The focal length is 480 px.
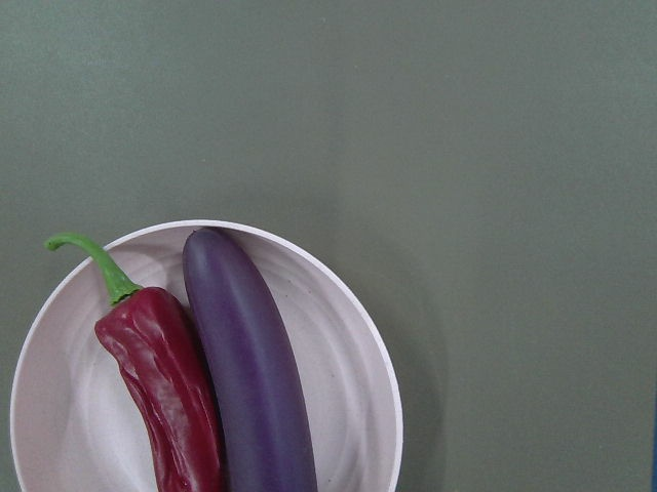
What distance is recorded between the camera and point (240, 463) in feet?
0.69

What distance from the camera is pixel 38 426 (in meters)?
0.25

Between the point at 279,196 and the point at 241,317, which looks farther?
the point at 279,196

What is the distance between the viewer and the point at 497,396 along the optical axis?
243mm

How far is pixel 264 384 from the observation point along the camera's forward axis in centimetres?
21.3

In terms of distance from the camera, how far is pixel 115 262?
0.24 m

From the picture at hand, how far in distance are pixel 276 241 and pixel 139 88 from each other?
13.1 centimetres

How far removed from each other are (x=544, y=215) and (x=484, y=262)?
3.9 centimetres

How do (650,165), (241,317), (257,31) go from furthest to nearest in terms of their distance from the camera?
(257,31) > (650,165) > (241,317)

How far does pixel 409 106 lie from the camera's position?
25.4 cm

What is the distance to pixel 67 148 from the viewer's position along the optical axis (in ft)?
0.91

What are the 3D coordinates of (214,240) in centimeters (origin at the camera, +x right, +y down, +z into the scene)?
(-5.5, -0.4, 22.8)

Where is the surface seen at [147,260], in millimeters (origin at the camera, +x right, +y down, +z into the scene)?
(-95, 7, 251)

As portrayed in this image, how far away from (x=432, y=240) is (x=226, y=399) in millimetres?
129

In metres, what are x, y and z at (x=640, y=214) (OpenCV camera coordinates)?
(0.156, -0.017, 0.238)

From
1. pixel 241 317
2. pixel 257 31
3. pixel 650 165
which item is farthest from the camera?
pixel 257 31

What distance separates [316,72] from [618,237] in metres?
0.18

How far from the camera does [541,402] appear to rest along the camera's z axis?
0.788 feet

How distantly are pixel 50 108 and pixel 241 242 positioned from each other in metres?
0.15

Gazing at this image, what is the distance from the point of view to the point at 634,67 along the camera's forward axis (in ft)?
0.79

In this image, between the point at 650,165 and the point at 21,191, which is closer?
the point at 650,165

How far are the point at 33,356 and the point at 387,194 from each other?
202mm

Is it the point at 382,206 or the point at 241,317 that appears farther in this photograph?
the point at 382,206
